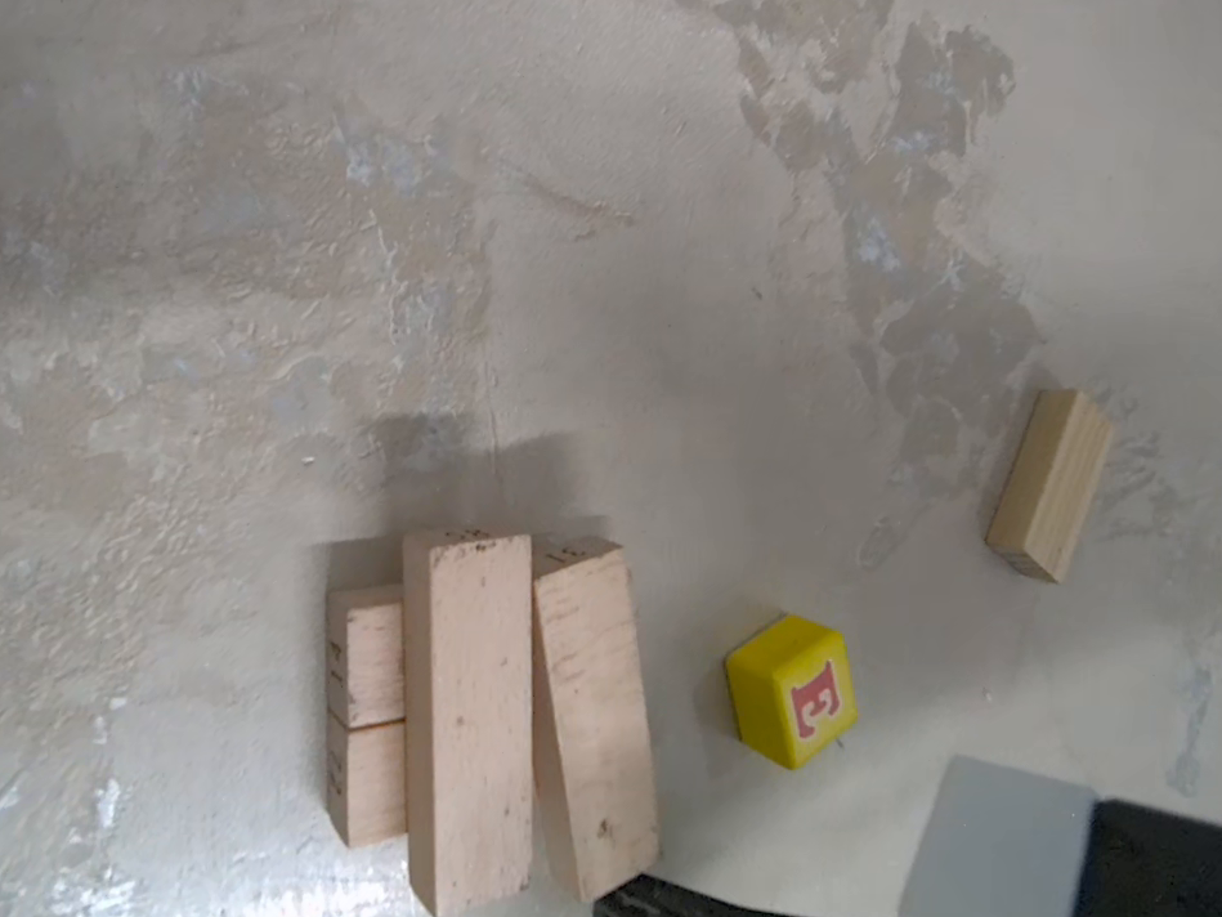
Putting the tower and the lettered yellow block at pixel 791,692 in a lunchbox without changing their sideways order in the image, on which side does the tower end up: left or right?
left

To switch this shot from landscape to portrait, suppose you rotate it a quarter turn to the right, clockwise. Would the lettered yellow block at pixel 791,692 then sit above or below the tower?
below

